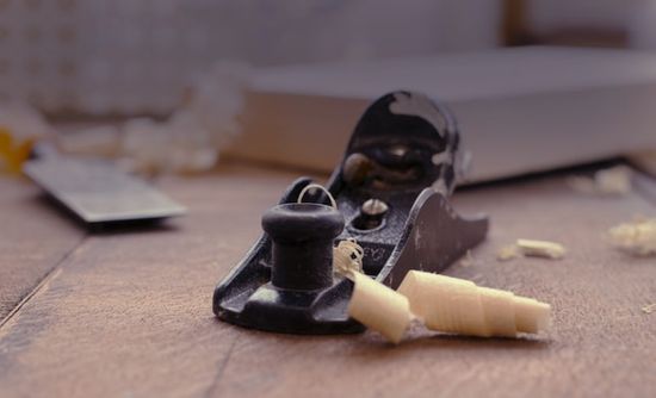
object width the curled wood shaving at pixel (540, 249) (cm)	0.7
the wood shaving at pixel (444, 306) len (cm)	6.8
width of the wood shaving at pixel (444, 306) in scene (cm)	1.9
